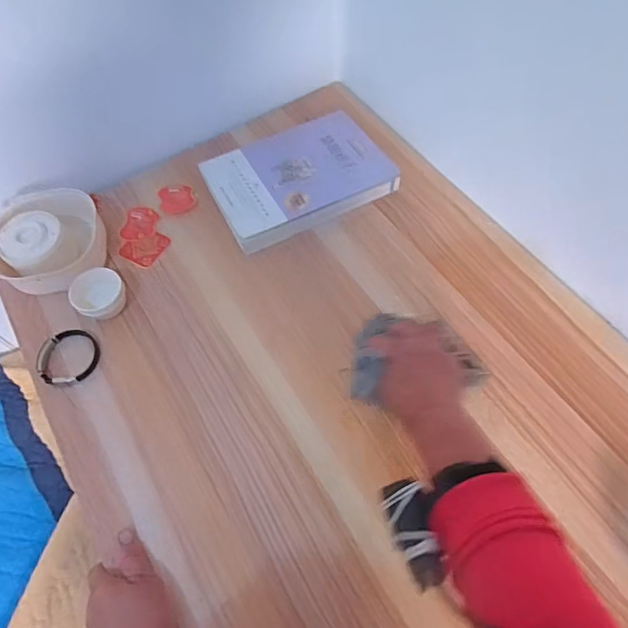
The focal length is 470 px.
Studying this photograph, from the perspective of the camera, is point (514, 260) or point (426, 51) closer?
point (514, 260)

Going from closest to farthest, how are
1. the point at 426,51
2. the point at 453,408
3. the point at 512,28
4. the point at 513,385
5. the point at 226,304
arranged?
the point at 453,408 < the point at 513,385 < the point at 226,304 < the point at 512,28 < the point at 426,51

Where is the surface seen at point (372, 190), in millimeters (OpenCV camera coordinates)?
(82, -171, 648)

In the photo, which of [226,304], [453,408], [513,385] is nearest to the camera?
[453,408]

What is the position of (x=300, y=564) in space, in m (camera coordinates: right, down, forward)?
(-0.013, 0.238, 0.444)

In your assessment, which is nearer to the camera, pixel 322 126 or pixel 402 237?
pixel 402 237

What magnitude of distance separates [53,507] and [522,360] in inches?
28.47

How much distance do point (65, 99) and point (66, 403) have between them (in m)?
0.432

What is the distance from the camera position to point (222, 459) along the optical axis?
0.494 metres

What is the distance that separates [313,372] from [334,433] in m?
0.073

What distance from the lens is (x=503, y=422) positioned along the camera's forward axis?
19.56 inches

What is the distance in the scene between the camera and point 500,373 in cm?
52.3

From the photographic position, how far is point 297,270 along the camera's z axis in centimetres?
60.4

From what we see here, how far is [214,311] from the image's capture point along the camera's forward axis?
580 millimetres

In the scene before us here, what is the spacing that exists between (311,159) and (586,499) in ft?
1.744

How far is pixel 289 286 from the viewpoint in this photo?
0.592 m

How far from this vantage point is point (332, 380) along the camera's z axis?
0.529 meters

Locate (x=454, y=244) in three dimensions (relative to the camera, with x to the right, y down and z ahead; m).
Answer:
(0.184, -0.091, 0.609)

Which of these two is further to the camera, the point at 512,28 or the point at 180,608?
the point at 512,28

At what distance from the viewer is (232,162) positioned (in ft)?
2.237

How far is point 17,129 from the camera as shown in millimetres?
678

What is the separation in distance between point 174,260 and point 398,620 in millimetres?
478
